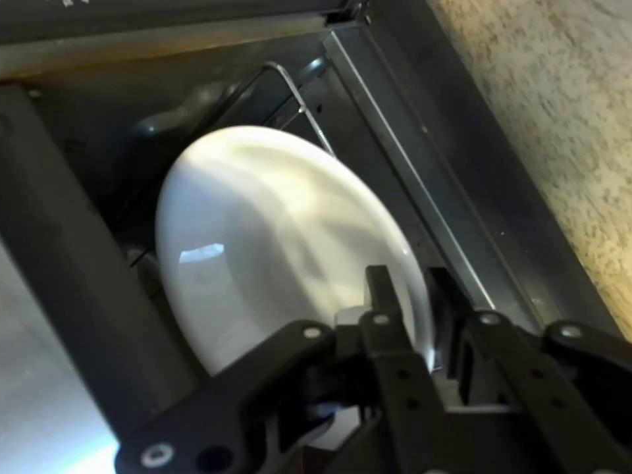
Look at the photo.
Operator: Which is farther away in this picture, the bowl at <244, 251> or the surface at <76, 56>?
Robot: The bowl at <244, 251>, it's more distant.
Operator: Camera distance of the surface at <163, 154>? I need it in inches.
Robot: 9.7 in or so.
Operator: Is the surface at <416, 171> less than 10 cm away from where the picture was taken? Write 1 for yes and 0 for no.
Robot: 0
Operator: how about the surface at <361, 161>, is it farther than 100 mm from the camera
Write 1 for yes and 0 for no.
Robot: 1
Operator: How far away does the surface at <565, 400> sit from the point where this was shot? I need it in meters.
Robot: Looks like 0.089 m.
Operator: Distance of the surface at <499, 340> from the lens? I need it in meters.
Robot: Its depth is about 0.115 m.
